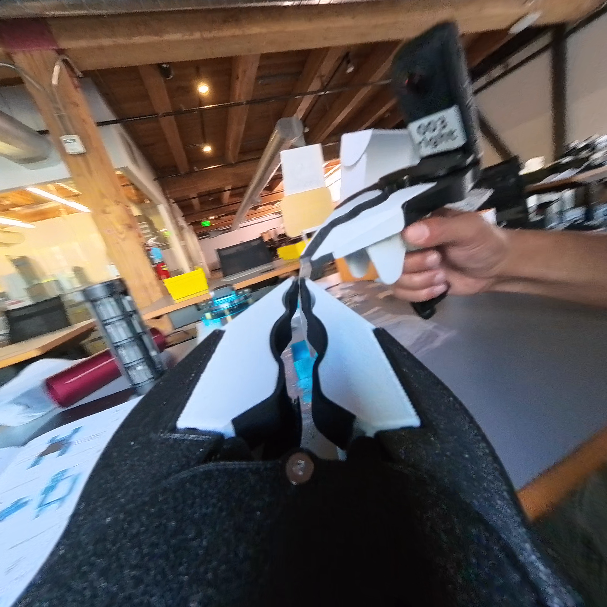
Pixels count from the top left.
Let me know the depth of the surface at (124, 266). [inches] Close to 93.1 in.
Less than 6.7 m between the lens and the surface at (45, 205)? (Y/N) Y.
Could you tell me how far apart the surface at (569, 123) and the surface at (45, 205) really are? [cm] They're about 847.0 cm apart.
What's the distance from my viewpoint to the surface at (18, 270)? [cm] Around 334.3 cm.
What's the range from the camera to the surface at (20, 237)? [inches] 130.1 in, roughly.
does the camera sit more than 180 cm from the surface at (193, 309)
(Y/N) N.
